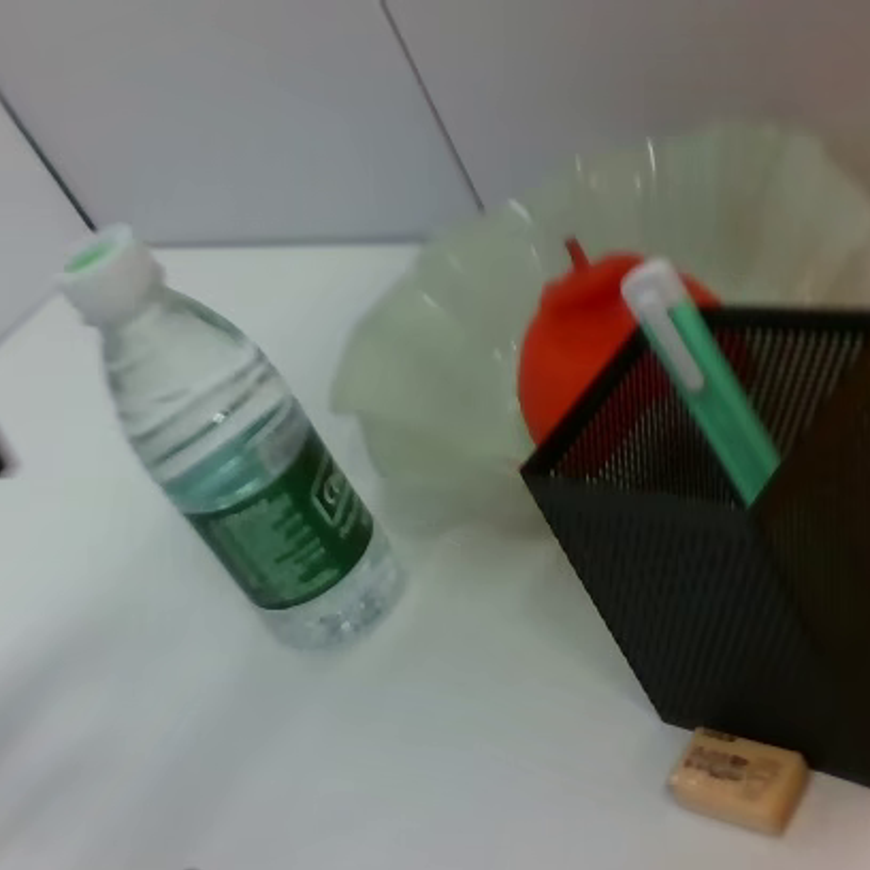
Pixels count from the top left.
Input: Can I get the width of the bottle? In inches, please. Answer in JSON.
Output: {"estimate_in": 2.3}
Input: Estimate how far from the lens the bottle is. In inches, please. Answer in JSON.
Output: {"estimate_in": 18.0}
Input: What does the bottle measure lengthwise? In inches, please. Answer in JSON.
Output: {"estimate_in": 7.0}
